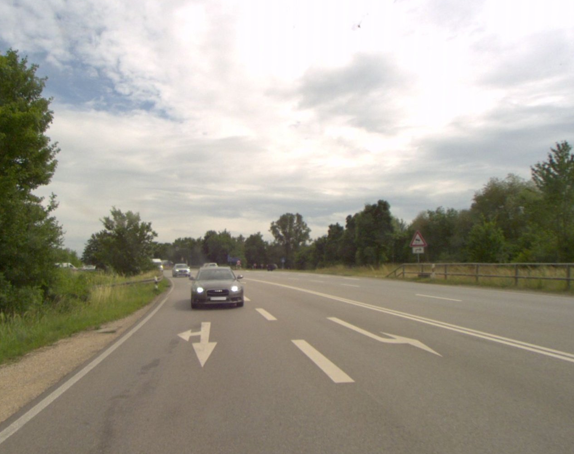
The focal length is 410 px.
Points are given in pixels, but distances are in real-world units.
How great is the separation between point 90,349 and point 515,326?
9.75 meters

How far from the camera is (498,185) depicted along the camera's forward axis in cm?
5086

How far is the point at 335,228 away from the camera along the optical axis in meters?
82.4

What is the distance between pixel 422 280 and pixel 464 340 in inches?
739

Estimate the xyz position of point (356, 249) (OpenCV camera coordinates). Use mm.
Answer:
(9234, 3368, 61002)

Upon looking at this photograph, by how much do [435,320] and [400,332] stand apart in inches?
91.8

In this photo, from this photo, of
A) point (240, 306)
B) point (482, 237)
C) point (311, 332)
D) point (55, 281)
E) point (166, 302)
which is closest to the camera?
point (311, 332)

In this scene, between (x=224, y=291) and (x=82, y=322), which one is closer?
(x=82, y=322)

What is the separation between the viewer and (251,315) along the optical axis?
1284 centimetres

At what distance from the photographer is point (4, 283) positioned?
10.4m

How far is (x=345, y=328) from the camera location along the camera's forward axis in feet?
33.5

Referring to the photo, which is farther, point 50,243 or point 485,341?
point 50,243

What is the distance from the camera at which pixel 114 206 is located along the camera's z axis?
40875mm

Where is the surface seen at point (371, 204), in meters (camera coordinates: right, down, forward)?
(9.59, -2.47, 52.48)

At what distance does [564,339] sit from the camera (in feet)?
28.9

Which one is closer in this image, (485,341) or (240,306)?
(485,341)

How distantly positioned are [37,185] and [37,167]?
87 centimetres

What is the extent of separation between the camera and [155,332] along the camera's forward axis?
9.88 metres

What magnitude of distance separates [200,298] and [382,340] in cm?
697

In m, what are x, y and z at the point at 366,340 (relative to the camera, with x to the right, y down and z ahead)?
(1.55, 2.35, 8.63)

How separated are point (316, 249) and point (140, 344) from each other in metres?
73.7

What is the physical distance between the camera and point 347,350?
306 inches

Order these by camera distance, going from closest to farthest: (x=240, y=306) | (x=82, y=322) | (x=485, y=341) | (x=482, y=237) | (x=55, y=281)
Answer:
(x=485, y=341) < (x=82, y=322) < (x=55, y=281) < (x=240, y=306) < (x=482, y=237)
